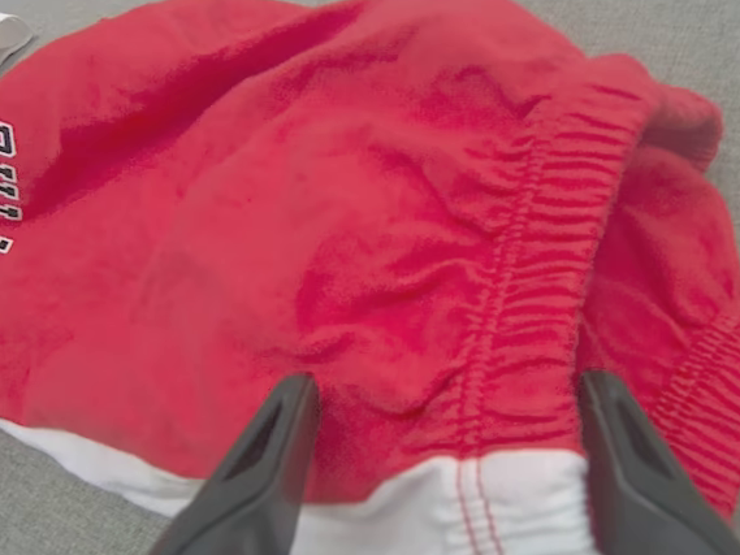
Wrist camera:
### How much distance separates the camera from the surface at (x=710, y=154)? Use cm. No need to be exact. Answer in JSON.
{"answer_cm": 14}

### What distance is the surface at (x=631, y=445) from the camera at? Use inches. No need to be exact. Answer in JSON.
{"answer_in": 3}

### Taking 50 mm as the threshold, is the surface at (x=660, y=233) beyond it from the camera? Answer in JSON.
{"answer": true}

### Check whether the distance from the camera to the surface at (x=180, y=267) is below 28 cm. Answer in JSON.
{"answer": true}

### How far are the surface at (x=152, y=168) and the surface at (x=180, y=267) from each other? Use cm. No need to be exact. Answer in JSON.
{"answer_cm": 7}

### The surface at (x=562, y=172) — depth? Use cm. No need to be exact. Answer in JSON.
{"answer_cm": 10}

